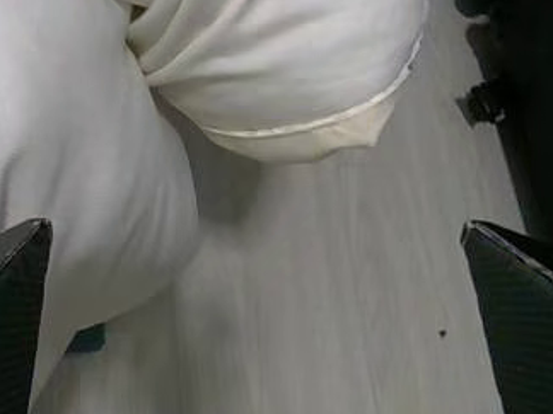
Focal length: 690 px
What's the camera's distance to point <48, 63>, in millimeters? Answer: 154 millimeters
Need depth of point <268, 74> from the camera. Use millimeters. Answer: 221 millimeters
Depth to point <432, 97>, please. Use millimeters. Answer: 833 millimeters
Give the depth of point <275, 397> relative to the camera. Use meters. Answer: 0.627 meters
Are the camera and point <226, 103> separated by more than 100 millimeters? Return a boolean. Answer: true
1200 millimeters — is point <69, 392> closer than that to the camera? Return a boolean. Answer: true
